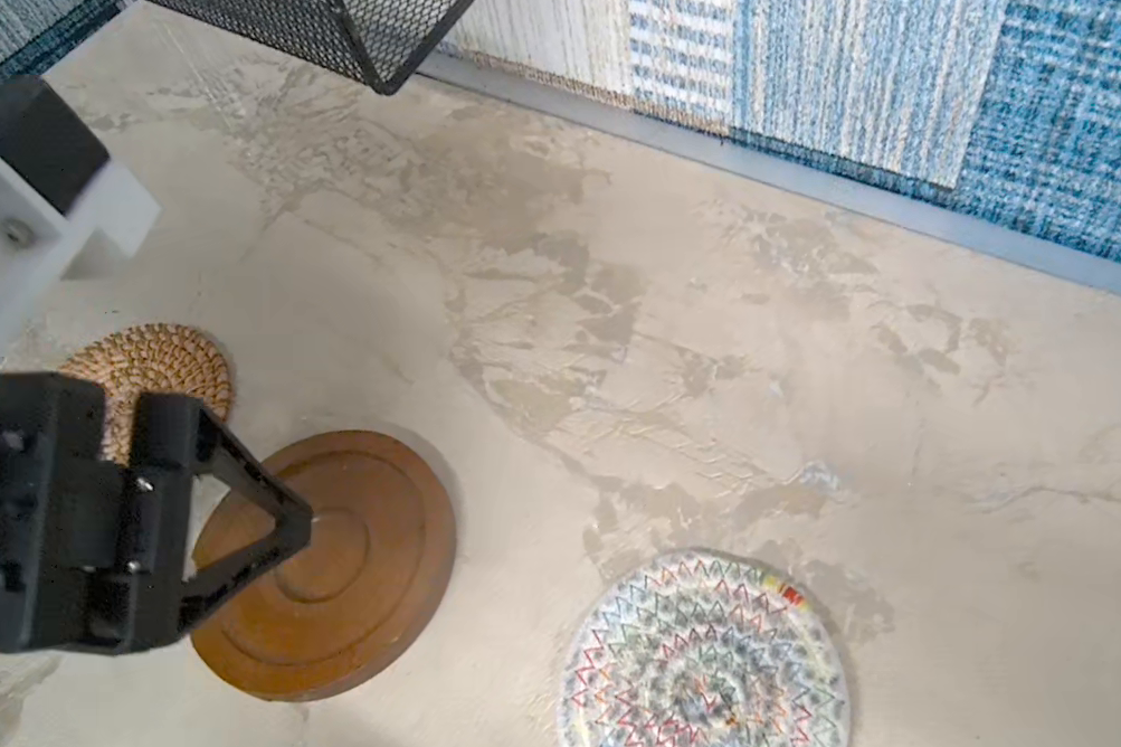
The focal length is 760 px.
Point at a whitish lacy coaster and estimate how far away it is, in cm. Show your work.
Position in the image: (704, 699)
Opposite edges: (563, 678), (846, 745)
Size in the image = √((846 − 563)² + (745 − 678)²) = 291 px
Physical size ≈ 10.4 cm
Distance = focal length × physical size ÷ size in the image = 760 × 10.4 ÷ 291 = 27.2 cm
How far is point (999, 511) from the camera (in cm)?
30.5
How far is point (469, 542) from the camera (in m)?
0.319
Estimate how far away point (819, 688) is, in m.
0.271
